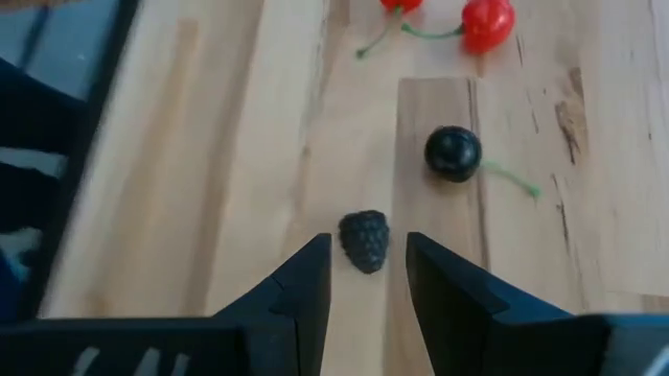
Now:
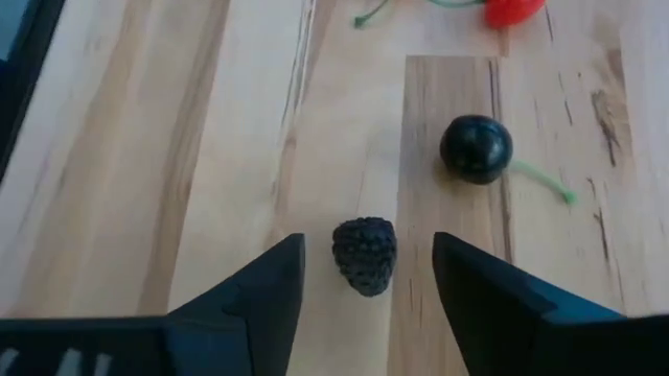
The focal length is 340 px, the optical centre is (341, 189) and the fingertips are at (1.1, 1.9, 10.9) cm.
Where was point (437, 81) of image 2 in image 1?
[425, 99]
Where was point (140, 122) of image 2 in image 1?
[186, 138]
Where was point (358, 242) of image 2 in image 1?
[358, 231]
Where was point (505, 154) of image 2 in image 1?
[476, 157]
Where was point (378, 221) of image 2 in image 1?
[373, 213]
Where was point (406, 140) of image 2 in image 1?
[399, 147]
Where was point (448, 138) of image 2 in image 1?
[429, 145]
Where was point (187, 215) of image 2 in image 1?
[225, 215]
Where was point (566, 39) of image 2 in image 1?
[534, 61]
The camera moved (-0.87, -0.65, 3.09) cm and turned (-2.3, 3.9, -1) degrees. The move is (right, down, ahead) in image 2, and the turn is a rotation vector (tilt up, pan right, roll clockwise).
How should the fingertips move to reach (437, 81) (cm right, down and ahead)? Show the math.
Same point in image 1: (425, 99)
Lens distortion: small
Corrected for the turn = (425, 99) rotated by (2.3, -3.9, 1) degrees = (403, 87)
Parallax in x = 403 - 437 = -34 px
Pixels from centre = 403 - 341 = 62 px
Depth = (focal length * move right - pixels from centre * move ahead) / parallax = (340 * (-0.87) - 62 * 3.09) / (-34) = (-295.8 - 191.58) / (-34) = -487.38 / (-34) = 14.3 cm
Right of the camera = (x - centre x) * depth / focal length = (437 - 341) * 14.3 / 340 = 4.0 cm
Down from the camera = (y - centre y) * depth / focal length = (81 - 189) * 14.3 / 340 = -4.5 cm
Offset = (right, down, depth) - fingertips = (4.0, -4.5, 14.3) - (1.1, 1.9, 10.9) = (2.9, -6.4, 3.4) cm
Between the fingers? no
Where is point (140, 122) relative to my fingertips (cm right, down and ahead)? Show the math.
Same point in image 1: (186, 138)
Lens distortion: small
Corrected for the turn = (186, 138) rotated by (2.3, -3.9, 1) degrees = (157, 119)
Parallax in x = 157 - 140 = 17 px
Pixels from centre = 157 - 341 = -184 px
Depth = (focal length * move right - pixels from centre * move ahead) / parallax = (340 * (-0.87) - (-184) * 3.09) / 17 = (-295.8 - (-568.56)) / 17 = 272.76 / 17 = 16.0 cm
Right of the camera = (x - centre x) * depth / focal length = (140 - 341) * 16.0 / 340 = -9.5 cm
Down from the camera = (y - centre y) * depth / focal length = (122 - 189) * 16.0 / 340 = -3.2 cm
Offset = (right, down, depth) - fingertips = (-9.5, -3.2, 16.0) - (1.1, 1.9, 10.9) = (-10.6, -5.1, 5.1) cm
Between the fingers? no
